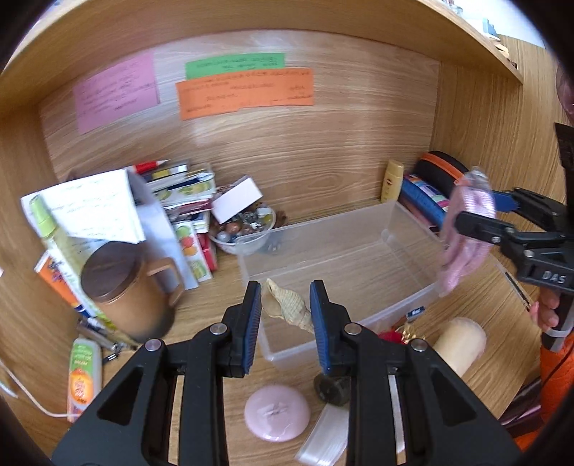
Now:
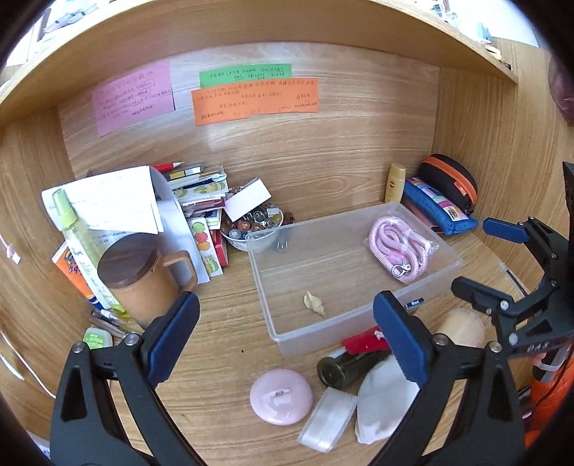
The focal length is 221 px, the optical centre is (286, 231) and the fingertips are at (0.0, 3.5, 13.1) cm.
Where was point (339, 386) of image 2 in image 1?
[337, 402]
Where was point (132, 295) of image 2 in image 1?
[117, 308]
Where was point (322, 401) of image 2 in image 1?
[322, 418]
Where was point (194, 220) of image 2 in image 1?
[180, 224]
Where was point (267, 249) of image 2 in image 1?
[258, 252]
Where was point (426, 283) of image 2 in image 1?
[427, 290]
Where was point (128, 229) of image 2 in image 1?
[108, 237]
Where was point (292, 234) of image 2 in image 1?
[284, 237]
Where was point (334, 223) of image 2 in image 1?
[329, 224]
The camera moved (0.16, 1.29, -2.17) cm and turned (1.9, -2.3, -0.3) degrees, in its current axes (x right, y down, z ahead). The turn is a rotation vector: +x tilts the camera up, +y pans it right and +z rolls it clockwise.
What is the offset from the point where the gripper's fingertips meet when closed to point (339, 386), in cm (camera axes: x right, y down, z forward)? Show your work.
Same point in image 1: (337, 402)
Lens distortion: too large to triangulate
Estimated depth ≈ 16.4 cm
Right of the camera ≈ 4.9 cm
Down from the camera ≈ 14.3 cm
From the fingertips = (right, down, depth) - fingertips = (4.9, 14.3, 16.4) - (0.0, 3.5, 13.1) = (4.9, 10.8, 3.3) cm
Between the fingers? no
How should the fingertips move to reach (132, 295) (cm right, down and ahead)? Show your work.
Same point in image 1: (117, 308)
Lens distortion: too large to triangulate
Estimated depth ≈ 19.7 cm
Right of the camera ≈ -17.3 cm
Down from the camera ≈ 7.2 cm
From the fingertips = (right, down, depth) - fingertips = (-17.3, 7.2, 19.7) - (0.0, 3.5, 13.1) = (-17.3, 3.7, 6.6) cm
Between the fingers? no
